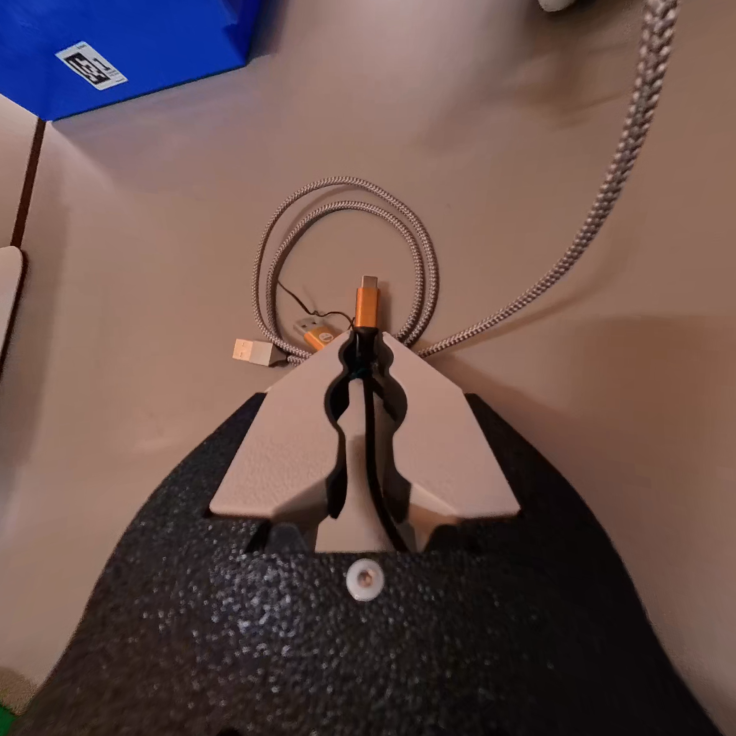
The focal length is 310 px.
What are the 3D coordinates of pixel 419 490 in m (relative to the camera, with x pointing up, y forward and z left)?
(-0.027, 0.068, -0.011)

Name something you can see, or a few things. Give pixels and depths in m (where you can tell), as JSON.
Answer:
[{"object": "desk", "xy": [517, 398], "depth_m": 0.134}, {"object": "braided cable", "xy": [414, 255]}]

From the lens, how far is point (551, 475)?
0.235 feet

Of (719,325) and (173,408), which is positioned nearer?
(719,325)

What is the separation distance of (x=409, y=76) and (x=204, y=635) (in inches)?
10.00

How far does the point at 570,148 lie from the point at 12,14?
1.238 ft

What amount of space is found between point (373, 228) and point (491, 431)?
0.438ft

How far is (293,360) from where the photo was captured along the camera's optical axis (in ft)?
0.569

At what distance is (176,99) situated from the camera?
25.4cm

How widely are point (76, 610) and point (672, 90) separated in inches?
16.81

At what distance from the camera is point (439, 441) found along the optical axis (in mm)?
80

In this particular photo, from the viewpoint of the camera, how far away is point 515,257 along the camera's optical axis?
0.144 m

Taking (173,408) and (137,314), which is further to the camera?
(137,314)

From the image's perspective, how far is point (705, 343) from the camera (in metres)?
0.115

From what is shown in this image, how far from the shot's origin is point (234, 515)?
6.3 centimetres

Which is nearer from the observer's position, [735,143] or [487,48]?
[735,143]

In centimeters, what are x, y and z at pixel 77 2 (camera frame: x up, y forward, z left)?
(23.8, 20.1, 18.9)

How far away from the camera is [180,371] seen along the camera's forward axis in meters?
0.204
